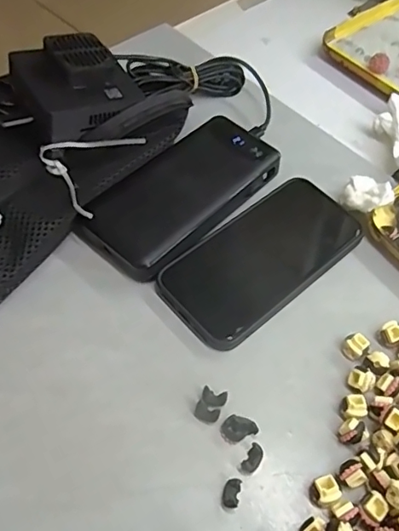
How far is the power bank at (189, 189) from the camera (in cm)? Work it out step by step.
Opposite edges: (101, 254), (251, 134)
True size across the view ≈ 15.0 cm
Size in pixels = √((251 - 101)² + (254 - 134)²) = 192 px
Focal length ≈ 510 px
Depth = focal length · true size / size in pixels = 510 · 15.0 / 192 = 39.8 cm
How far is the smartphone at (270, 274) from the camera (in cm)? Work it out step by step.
Opposite edges: (183, 323), (333, 198)
True size across the view ≈ 14.6 cm
Size in pixels = √((333 - 183)² + (323 - 198)²) = 195 px
Depth = focal length · true size / size in pixels = 510 · 14.6 / 195 = 38.2 cm
